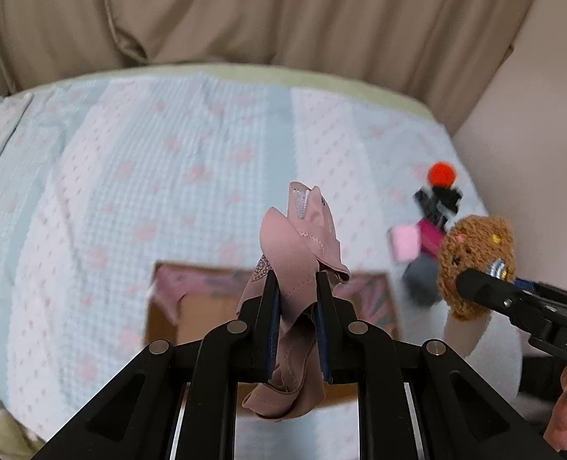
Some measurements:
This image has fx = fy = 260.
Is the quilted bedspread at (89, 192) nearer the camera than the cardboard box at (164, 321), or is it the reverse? the cardboard box
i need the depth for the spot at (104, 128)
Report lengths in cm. ~56.1 cm
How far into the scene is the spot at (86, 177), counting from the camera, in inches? ~19.0 in
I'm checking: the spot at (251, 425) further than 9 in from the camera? yes
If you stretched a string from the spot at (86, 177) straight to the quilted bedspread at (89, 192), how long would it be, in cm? ~5.5 cm
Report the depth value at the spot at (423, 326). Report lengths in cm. ~43.8 cm
